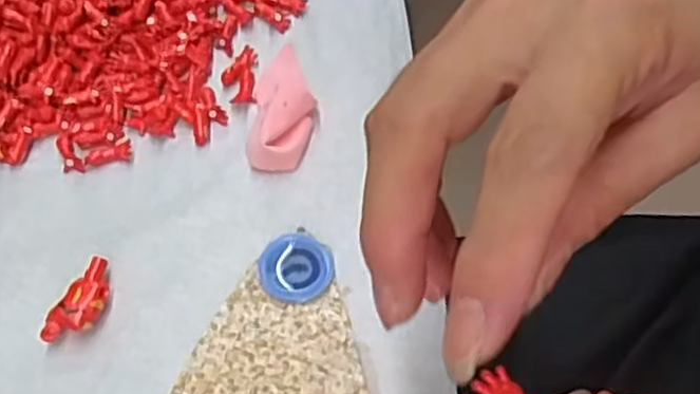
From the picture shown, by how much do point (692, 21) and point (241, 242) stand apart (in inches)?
8.07

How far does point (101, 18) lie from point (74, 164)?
7.9 centimetres

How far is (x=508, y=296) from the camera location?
0.140 m

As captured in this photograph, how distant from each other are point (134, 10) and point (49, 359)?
0.587 feet

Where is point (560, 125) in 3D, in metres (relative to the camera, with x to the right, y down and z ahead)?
(0.038, -0.013, 0.142)

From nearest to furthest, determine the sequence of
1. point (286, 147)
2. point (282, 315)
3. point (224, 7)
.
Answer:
point (282, 315)
point (286, 147)
point (224, 7)

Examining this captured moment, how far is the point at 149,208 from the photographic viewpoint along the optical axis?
0.331 metres

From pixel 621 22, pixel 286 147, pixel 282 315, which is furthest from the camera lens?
pixel 286 147

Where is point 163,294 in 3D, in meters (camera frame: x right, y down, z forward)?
(-0.078, 0.041, 0.312)

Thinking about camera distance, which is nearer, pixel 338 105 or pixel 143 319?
pixel 143 319

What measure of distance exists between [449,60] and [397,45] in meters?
0.220

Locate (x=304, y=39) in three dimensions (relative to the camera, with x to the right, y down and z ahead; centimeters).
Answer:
(-2.3, -7.8, 38.0)

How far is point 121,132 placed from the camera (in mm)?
354

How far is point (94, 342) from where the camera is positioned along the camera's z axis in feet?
0.992

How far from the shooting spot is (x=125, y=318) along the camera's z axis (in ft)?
1.008

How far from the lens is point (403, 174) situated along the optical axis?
158mm

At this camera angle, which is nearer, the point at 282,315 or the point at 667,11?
the point at 667,11

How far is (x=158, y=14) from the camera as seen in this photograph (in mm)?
380

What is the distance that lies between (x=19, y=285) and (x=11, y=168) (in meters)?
0.064

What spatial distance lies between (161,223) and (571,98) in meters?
0.223

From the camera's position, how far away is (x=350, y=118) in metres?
0.352

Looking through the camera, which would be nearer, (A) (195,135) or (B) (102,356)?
(B) (102,356)

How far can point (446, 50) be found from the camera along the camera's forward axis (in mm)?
165
